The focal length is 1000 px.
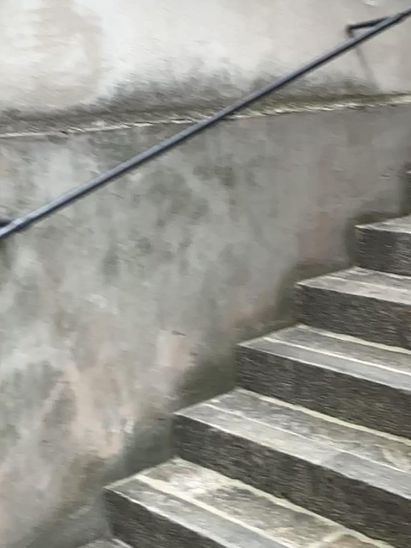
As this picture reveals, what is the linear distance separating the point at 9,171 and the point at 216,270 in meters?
0.85

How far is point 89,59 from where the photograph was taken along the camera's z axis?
310cm

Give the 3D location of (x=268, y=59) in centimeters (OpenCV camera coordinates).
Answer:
(22, -76, 357)

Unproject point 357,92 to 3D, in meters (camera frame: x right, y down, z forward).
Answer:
(0.57, -0.68, 3.82)

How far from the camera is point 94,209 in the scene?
121 inches

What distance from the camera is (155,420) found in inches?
129

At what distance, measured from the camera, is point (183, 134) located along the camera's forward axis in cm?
329

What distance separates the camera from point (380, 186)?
12.8 feet

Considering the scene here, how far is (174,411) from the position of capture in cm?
327

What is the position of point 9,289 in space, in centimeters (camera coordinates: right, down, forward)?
(-57, 4, 290)

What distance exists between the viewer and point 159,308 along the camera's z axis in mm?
3270

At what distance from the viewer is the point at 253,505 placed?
286 centimetres

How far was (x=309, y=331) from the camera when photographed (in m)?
3.36
